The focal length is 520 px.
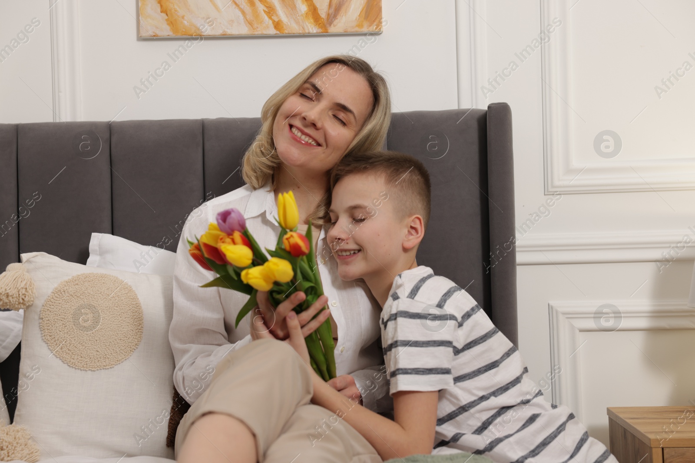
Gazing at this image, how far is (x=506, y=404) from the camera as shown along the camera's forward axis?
109 cm

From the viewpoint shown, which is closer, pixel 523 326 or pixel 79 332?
pixel 79 332

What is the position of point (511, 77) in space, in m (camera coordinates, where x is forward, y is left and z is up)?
(1.77, -0.56, 0.53)

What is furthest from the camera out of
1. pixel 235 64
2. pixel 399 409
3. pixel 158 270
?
pixel 235 64

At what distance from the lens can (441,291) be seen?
1.11 m

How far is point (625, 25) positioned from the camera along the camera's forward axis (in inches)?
69.4

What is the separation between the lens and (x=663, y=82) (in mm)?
1758

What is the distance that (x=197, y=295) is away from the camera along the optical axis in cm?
126

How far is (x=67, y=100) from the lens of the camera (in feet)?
5.82

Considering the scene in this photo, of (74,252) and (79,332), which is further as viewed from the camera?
(74,252)

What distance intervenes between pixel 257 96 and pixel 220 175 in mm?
341

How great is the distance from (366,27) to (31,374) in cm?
142

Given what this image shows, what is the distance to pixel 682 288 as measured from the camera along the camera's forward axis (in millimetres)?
1734

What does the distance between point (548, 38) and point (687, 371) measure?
1220mm

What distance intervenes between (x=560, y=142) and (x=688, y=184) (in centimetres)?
44

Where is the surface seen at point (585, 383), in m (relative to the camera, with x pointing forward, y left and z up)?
(1.77, -0.81, -0.52)

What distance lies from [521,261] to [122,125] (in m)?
1.37

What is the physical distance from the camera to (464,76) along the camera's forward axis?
1.76 meters

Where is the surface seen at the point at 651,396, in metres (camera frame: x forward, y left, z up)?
(1.76, -1.03, -0.56)

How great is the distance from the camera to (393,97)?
178 centimetres

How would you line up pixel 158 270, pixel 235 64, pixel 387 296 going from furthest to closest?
pixel 235 64 > pixel 158 270 > pixel 387 296

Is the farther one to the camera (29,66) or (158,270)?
(29,66)

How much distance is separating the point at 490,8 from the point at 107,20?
4.31ft
